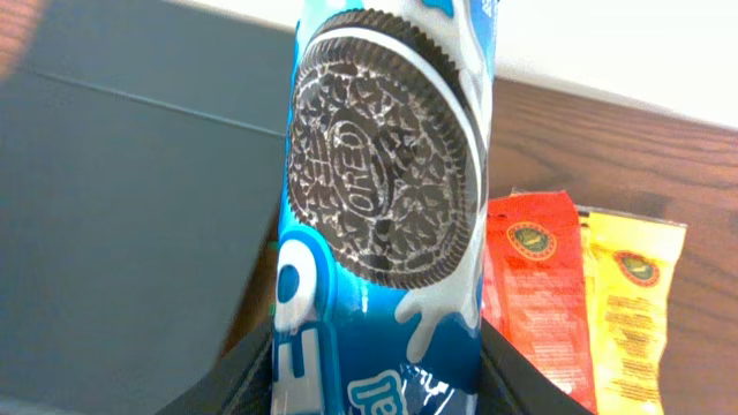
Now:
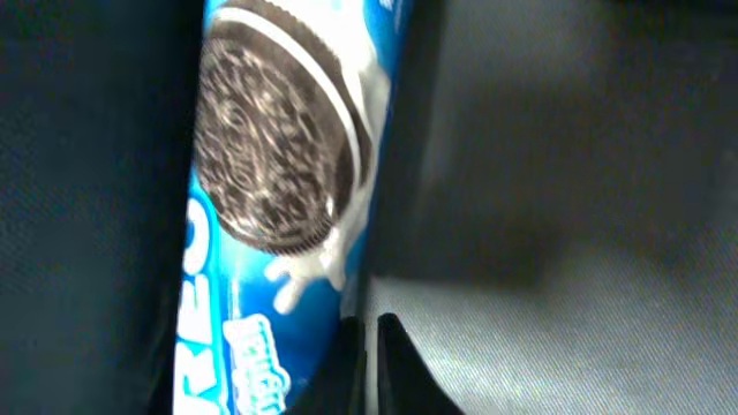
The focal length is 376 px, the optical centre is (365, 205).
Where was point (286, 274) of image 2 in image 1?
moved
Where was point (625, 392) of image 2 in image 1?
out of view
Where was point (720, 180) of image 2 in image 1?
out of view
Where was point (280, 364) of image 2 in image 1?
out of view
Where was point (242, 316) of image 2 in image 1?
moved
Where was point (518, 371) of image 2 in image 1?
out of view
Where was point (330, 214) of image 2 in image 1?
moved
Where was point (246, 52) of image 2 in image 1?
moved
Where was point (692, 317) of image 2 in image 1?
out of view
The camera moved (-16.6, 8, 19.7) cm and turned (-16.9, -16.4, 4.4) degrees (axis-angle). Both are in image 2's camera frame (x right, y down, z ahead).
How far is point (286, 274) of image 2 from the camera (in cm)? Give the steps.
Same point in image 1: it moved, so can't triangulate
Depth ~ 7.6 cm
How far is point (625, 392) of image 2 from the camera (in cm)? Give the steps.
Same point in image 1: out of view, so can't triangulate
Depth ~ 10.4 cm
